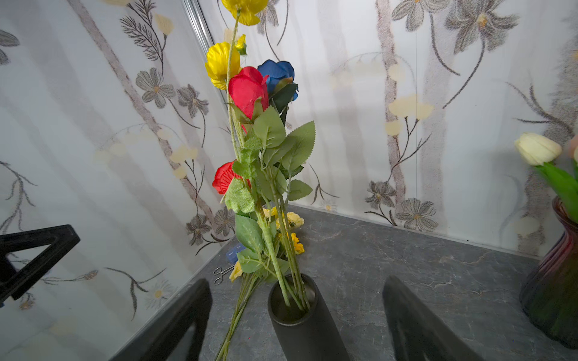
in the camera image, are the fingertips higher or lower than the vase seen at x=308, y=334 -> higher
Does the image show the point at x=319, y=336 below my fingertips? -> yes
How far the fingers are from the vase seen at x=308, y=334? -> 21.0 centimetres
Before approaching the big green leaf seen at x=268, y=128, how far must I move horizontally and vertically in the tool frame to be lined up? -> 2.8 centimetres left, then 3.3 centimetres up
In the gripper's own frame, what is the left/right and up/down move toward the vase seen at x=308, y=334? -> 1.7 centimetres right, then 19.2 centimetres down
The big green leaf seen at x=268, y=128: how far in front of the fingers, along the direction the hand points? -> 15.0 centimetres
